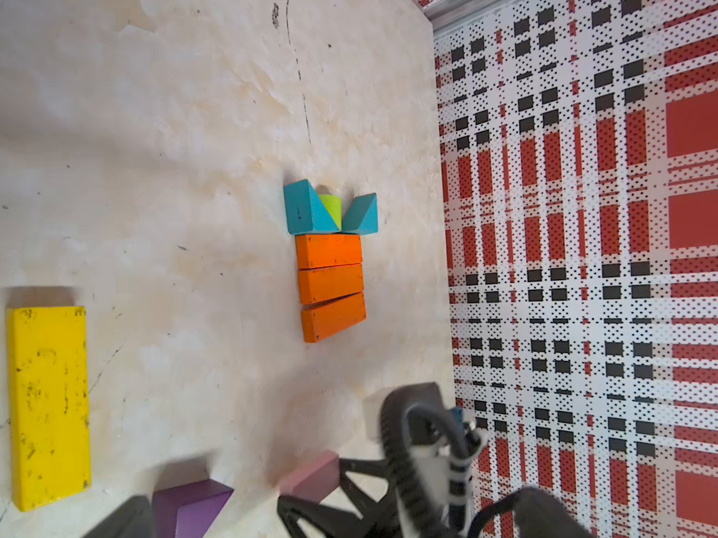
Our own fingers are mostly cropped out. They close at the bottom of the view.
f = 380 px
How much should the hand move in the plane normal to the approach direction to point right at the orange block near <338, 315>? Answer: Right 0.4 centimetres / down 8.7 centimetres
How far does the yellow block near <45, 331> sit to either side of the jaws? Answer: Left 13.8 centimetres
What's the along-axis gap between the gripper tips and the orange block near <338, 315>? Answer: ~26.0 centimetres
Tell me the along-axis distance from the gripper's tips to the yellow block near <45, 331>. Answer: ~9.2 centimetres
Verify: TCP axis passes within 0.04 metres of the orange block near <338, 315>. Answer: No
